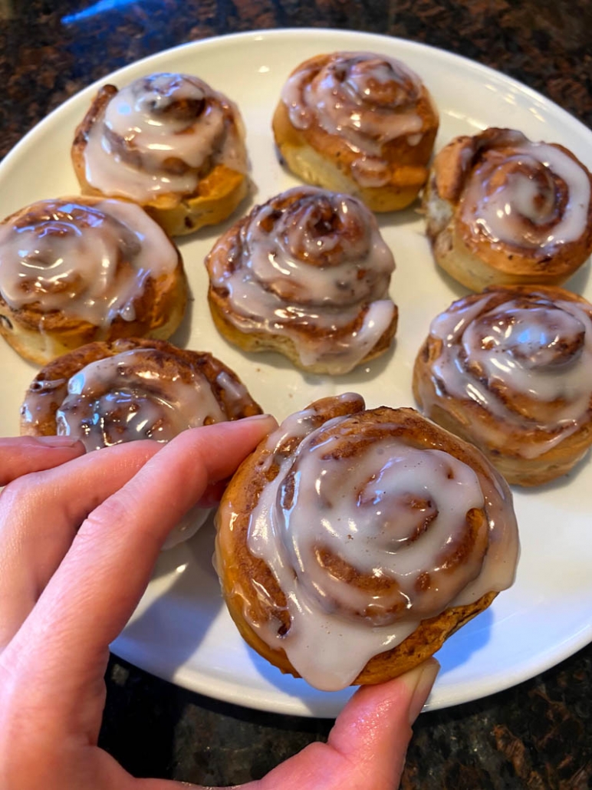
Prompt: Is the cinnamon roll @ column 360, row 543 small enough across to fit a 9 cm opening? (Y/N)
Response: Y

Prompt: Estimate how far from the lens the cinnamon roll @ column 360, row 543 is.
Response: About 19 cm.

